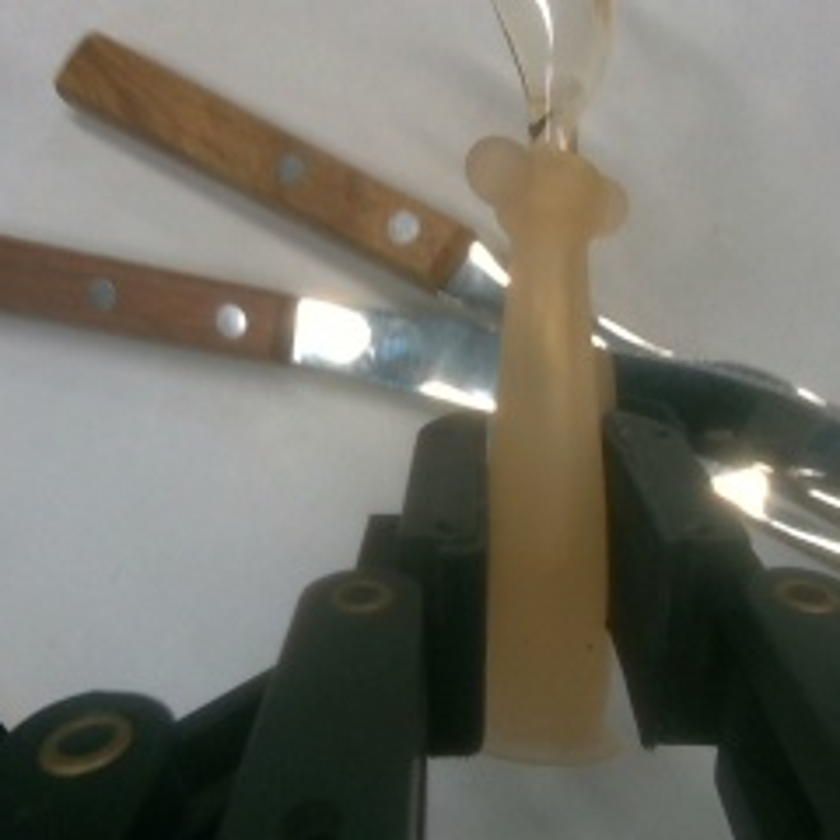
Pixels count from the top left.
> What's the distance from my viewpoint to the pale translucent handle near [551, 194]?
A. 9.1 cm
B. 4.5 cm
A
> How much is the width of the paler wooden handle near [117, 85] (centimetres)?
1.3 cm.
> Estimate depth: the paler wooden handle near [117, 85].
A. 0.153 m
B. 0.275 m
A
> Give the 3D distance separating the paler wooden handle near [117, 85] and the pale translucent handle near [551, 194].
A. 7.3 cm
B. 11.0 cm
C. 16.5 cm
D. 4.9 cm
B
